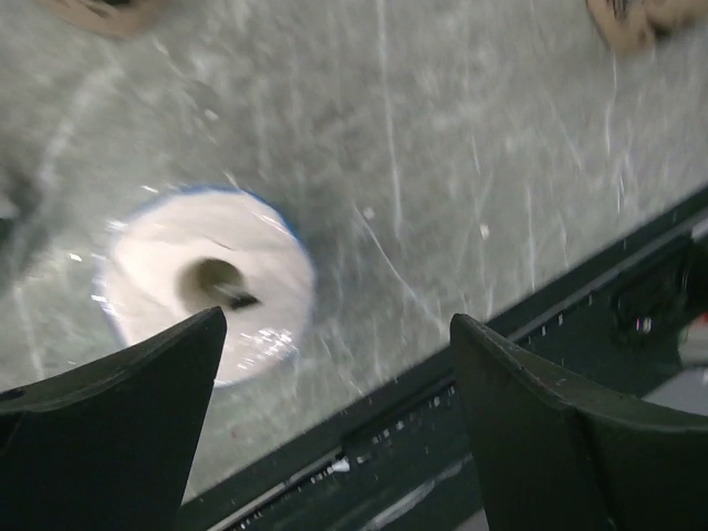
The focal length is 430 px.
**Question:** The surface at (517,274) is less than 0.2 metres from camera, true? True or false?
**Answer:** False

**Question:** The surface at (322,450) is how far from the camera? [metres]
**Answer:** Roughly 0.363 metres.

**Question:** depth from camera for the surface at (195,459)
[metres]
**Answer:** Somewhere near 0.338 metres.

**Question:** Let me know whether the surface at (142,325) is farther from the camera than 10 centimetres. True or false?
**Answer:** True

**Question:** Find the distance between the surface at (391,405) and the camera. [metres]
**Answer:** The surface at (391,405) sits about 0.375 metres away.

